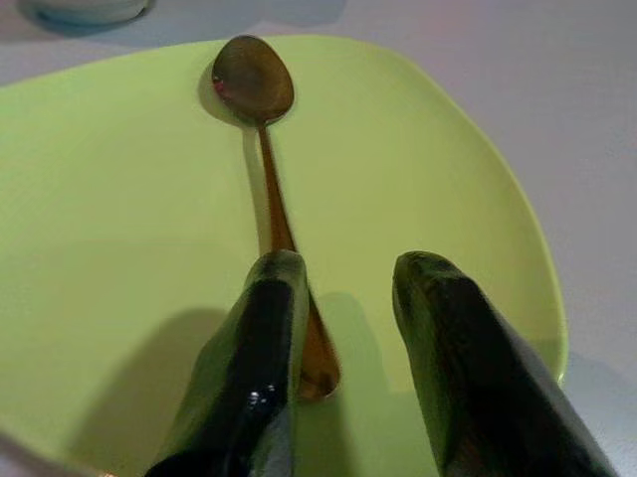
The camera depth at the point at (x=304, y=197) is 0.15 m.
From the lens, the point at (x=154, y=284) is about 0.12 m away.
From the look of it, the point at (x=261, y=78) is 0.18 m from the camera.
Given the point at (x=424, y=253) and the point at (x=340, y=295), the farther one from the lens is the point at (x=340, y=295).
The camera sees the point at (x=248, y=108) at a depth of 0.17 m.
